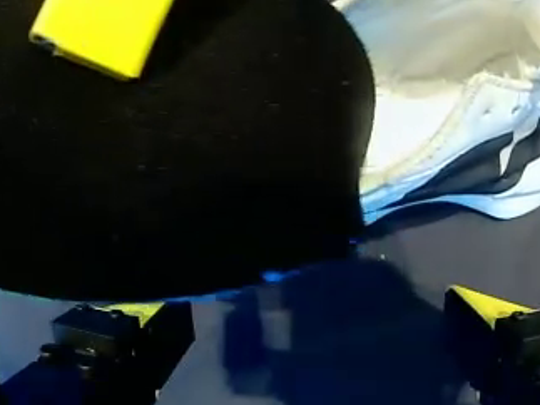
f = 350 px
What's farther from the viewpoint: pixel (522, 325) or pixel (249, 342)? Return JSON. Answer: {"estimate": "pixel (249, 342)"}
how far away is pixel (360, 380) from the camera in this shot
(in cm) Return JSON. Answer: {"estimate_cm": 17.6}
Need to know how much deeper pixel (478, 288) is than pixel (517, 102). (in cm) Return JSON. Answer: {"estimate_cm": 7.9}
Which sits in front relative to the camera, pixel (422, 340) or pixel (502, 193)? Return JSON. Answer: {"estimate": "pixel (502, 193)"}
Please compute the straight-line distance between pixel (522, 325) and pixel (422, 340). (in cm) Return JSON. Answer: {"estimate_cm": 12.3}
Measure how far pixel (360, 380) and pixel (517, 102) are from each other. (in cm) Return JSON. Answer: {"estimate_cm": 16.1}
